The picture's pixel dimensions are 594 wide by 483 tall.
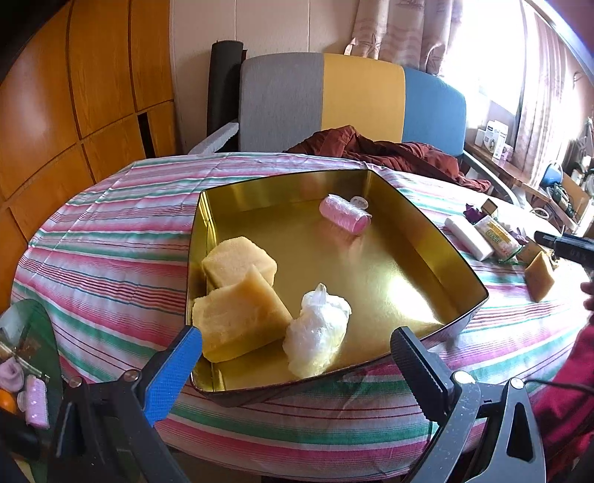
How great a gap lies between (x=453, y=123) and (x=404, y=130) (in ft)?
0.96

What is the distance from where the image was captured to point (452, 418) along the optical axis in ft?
0.14

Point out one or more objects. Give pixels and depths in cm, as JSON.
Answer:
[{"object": "table", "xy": [111, 230], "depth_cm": 32.1}, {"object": "roller", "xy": [345, 219], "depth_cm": 28.9}, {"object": "bag", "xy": [319, 330], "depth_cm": 15.8}, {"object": "tin", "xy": [438, 237], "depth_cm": 23.5}]

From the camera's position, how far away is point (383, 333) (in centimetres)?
20.3

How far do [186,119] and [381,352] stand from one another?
151.2cm

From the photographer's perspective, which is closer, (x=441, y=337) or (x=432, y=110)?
(x=441, y=337)

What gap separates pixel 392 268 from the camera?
0.861ft

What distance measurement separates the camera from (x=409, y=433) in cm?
13.3

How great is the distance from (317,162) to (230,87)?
2.608 feet

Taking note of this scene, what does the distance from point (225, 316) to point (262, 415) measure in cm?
8.6

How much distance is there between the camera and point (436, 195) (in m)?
0.42

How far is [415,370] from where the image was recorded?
76mm

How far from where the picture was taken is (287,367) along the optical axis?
0.596 feet

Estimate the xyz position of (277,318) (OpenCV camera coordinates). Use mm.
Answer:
(-13, 43, 163)

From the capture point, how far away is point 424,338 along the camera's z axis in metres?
0.14

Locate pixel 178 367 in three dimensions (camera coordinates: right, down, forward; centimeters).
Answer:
(-5.0, 4.6, 8.0)

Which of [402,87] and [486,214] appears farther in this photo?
[402,87]

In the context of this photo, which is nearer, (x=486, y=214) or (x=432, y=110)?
(x=486, y=214)
